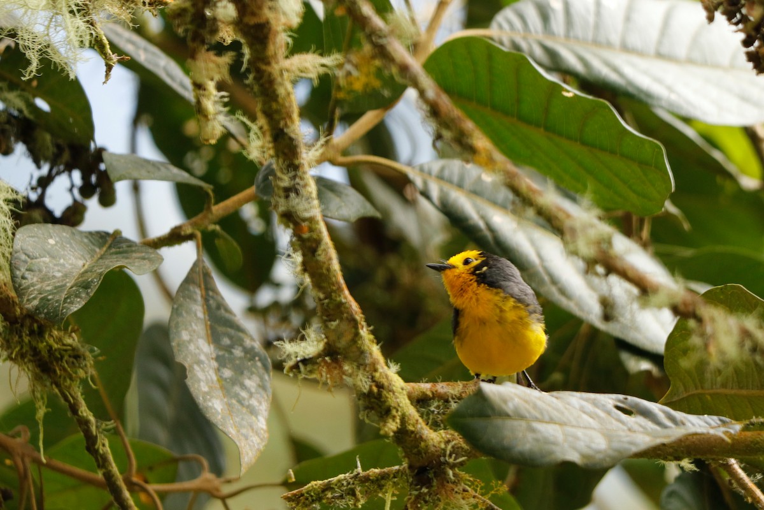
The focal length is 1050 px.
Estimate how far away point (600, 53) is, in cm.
59.3
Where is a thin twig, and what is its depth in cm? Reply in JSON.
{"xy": [202, 220], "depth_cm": 51.2}
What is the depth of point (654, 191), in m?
0.49
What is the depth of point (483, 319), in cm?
54.7
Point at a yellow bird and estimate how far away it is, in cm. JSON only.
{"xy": [493, 314], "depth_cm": 55.1}
